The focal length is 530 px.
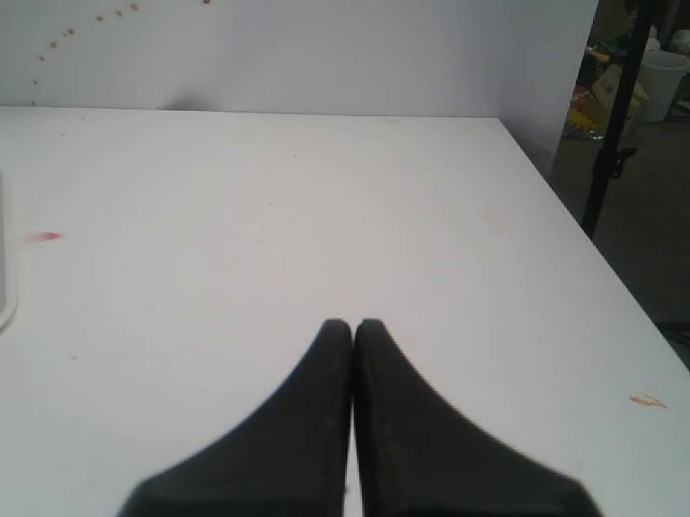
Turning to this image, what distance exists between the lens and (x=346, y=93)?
0.69 meters

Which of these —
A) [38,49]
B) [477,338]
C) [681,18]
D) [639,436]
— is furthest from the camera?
[681,18]

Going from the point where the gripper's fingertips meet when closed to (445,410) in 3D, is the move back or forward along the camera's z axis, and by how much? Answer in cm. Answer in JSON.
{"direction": "back", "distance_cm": 4.2}

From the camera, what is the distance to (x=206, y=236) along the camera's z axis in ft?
1.52

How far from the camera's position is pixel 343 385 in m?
0.09

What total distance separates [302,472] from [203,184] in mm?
504

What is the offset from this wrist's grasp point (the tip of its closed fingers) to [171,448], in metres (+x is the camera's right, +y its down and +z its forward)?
(-0.096, 0.082, 0.173)

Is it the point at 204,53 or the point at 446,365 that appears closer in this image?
the point at 446,365

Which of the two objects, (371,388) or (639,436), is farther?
(639,436)

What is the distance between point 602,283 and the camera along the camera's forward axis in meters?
0.43

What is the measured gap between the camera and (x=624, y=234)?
181.7 cm

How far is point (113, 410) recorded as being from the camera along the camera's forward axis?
12.27 inches

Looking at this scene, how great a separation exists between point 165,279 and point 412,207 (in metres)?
0.24

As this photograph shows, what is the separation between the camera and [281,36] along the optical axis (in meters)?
0.65

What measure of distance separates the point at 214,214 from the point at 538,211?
311mm

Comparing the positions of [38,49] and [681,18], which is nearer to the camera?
[38,49]

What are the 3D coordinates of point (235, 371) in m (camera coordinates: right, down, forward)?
(-0.069, 0.085, 0.339)

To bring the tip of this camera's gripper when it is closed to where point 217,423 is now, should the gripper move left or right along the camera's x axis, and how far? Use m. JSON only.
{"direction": "left", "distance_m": 0.074}

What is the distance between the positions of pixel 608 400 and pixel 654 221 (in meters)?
1.83

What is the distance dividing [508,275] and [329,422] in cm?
38.5

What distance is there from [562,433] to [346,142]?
418mm

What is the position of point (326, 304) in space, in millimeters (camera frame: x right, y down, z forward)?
(-13, 50, 395)

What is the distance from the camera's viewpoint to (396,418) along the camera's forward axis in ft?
0.25

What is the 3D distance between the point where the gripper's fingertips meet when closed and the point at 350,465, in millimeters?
185

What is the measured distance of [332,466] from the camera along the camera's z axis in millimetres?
61

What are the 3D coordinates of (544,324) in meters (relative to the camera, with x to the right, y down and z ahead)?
(0.146, 0.064, 0.388)

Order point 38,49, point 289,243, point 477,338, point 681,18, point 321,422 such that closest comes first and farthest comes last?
point 321,422 < point 477,338 < point 289,243 < point 38,49 < point 681,18
